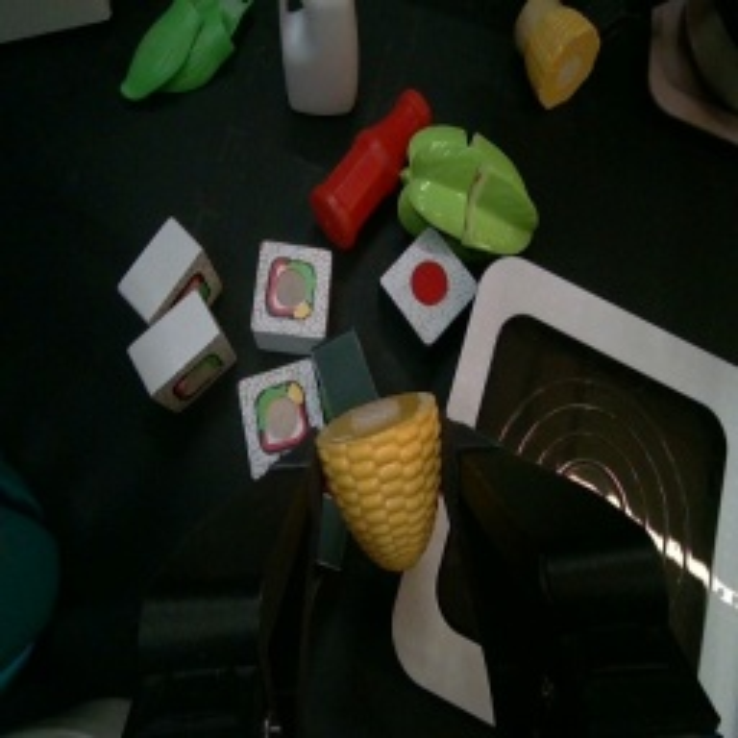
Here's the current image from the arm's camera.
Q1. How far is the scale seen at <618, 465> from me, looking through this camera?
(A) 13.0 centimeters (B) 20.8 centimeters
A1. (B) 20.8 centimeters

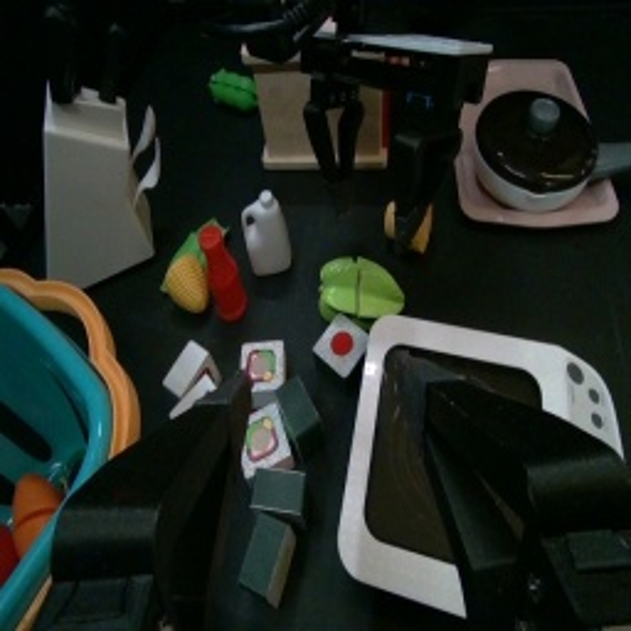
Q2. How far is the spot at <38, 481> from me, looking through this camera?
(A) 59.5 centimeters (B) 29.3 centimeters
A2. (B) 29.3 centimeters

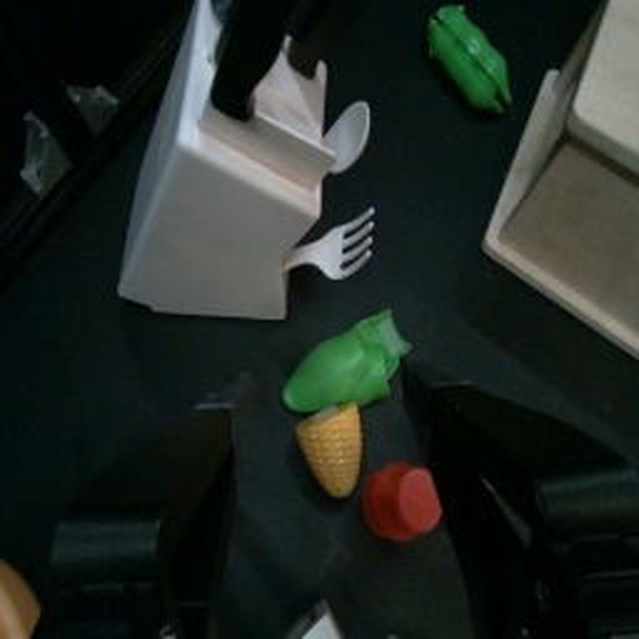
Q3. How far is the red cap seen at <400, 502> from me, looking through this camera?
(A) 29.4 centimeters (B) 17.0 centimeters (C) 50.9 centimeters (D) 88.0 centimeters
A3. (B) 17.0 centimeters

